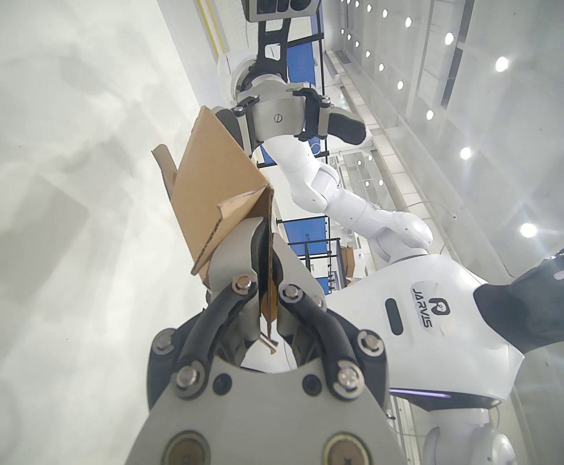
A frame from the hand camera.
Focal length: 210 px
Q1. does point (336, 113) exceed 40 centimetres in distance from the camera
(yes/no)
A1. no

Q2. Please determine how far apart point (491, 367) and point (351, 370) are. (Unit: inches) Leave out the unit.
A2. 18.4

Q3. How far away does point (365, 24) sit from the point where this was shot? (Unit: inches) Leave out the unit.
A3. 214.1

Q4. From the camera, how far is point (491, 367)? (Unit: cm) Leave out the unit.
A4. 31.4

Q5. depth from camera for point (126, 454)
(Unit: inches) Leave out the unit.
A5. 9.2

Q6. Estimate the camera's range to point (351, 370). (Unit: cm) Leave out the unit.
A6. 5.9

